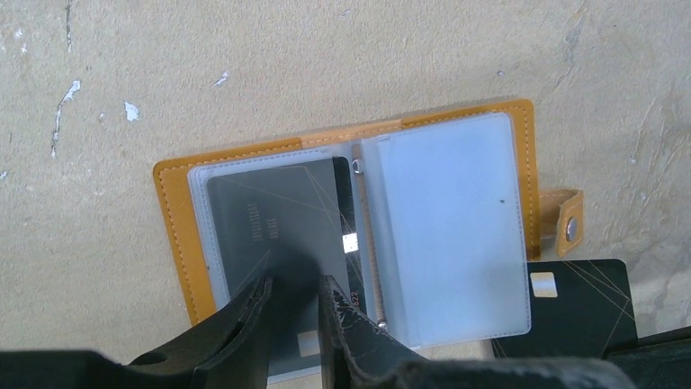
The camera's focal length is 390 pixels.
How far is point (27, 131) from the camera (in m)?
0.143
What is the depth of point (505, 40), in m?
0.163
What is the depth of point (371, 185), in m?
0.152
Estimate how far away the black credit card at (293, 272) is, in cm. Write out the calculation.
Real span ≈ 8.3 cm
Edge pixels: (276, 167), (309, 366)
Span in the image = √((309 − 276)² + (366 − 167)²) = 202 px
Distance = focal length × real span / span in the image = 390 × 8.3 / 202 = 16.0 cm
